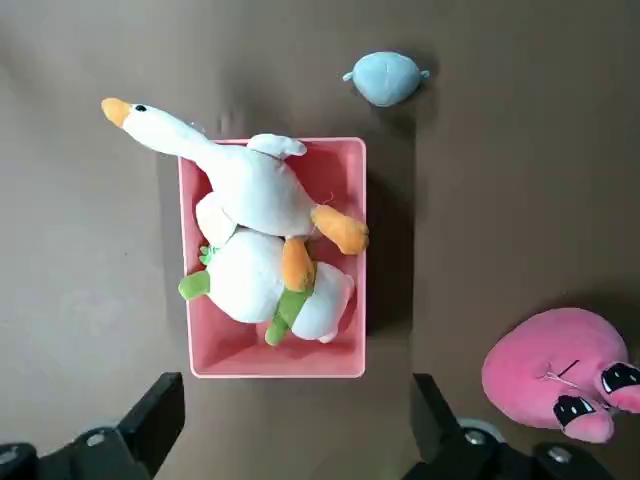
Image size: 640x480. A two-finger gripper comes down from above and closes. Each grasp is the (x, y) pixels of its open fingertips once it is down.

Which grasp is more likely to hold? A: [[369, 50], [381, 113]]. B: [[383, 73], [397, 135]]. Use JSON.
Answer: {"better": "A", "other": "finger_hits_object"}

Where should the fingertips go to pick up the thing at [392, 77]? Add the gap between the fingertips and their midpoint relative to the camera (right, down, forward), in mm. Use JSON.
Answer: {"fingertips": [[384, 112], [387, 49]], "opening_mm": 86, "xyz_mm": [91, -226, 542]}

